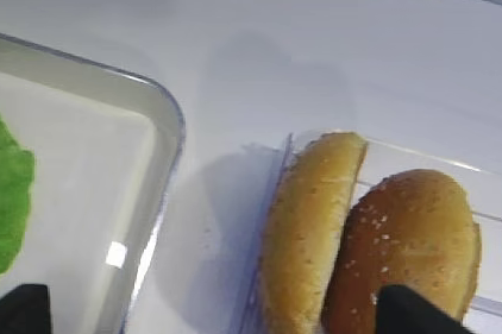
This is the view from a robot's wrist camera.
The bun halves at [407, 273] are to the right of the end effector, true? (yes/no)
yes
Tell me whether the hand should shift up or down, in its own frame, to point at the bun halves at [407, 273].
down
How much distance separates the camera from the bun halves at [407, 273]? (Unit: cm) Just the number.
20.5
